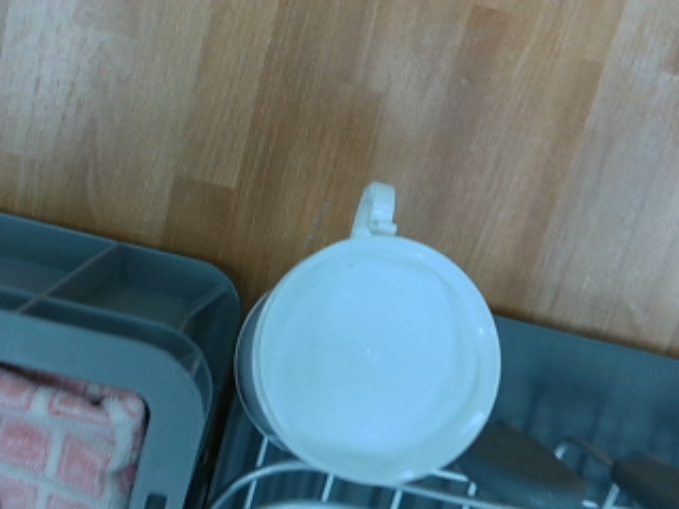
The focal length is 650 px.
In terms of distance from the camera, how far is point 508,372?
30.1cm

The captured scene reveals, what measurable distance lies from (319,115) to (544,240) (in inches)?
4.78

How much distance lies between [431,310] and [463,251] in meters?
0.13

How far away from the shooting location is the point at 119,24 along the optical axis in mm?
276

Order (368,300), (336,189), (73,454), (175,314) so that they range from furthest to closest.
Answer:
(336,189) > (175,314) > (73,454) > (368,300)

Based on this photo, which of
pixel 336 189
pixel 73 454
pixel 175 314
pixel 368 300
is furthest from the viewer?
pixel 336 189

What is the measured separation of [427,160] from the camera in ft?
0.98

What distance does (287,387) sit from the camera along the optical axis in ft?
0.56

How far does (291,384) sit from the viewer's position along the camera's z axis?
0.558ft

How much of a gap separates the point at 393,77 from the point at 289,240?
0.09m

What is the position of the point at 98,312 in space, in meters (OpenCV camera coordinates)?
(-0.078, 0.018, 0.201)

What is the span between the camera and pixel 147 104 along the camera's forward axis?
28.5 cm

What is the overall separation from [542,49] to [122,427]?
0.23 m

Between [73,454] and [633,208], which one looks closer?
[73,454]

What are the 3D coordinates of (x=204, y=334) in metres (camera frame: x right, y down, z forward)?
(-0.066, 0.036, 0.293)

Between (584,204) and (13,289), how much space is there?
0.791 feet

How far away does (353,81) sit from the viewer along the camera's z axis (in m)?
0.29

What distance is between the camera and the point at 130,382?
18.9 cm

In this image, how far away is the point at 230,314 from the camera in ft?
0.96

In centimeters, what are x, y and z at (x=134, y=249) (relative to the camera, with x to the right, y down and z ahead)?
(-9.4, -0.2, 28.5)

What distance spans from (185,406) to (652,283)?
23.4cm

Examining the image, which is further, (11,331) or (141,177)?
(141,177)

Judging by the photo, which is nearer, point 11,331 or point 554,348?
point 11,331
